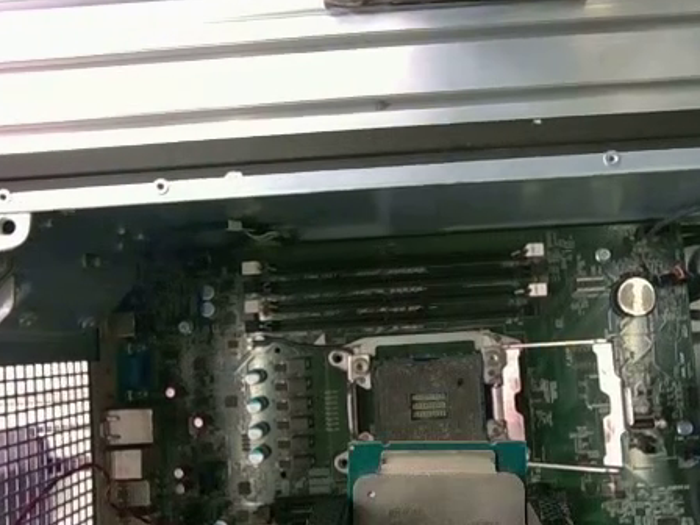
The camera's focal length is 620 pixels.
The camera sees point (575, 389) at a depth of 0.319 m.
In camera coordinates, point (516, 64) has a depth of 0.365 m.
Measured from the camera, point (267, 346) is 0.337 m away.
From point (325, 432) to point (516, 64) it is 0.238 m.
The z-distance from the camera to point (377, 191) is 0.198 m.
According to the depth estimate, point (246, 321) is 0.326 m from the camera.
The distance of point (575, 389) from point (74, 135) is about 0.327 m.
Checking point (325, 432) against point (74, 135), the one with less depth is point (325, 432).
